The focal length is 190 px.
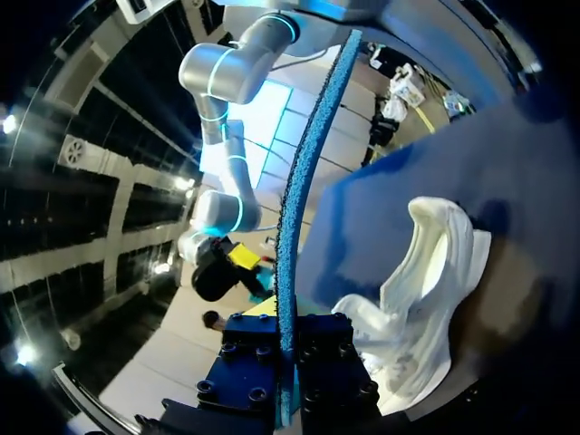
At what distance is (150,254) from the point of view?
4.519 m

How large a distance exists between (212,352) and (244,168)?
2.560 metres

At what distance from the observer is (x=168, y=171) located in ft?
13.974

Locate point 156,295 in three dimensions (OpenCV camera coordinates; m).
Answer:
(-4.190, 2.342, 4.698)

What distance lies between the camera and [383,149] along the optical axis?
6.567 ft

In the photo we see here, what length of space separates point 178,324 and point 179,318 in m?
0.107

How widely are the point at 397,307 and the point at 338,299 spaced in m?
0.312

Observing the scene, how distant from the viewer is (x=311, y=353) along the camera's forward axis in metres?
0.064

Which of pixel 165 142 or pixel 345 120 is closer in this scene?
pixel 345 120

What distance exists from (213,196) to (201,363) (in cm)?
247.2

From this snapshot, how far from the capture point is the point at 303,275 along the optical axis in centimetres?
84.7

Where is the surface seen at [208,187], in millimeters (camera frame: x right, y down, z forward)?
(-990, -435, 2220)

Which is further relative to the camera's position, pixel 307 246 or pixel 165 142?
pixel 165 142

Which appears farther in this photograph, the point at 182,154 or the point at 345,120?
the point at 182,154

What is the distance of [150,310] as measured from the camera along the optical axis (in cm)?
420.1

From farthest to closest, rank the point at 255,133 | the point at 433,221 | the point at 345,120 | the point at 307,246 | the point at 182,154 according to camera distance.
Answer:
the point at 182,154, the point at 345,120, the point at 255,133, the point at 307,246, the point at 433,221

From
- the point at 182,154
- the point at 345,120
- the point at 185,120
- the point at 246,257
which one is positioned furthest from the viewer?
the point at 182,154

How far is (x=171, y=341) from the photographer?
182.7cm

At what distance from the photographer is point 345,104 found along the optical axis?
7.262 feet

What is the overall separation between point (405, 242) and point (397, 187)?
0.494 ft

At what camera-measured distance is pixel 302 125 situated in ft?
6.905

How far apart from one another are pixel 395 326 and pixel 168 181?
18.279 ft

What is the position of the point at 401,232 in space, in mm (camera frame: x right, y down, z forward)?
(226, 21, 338)
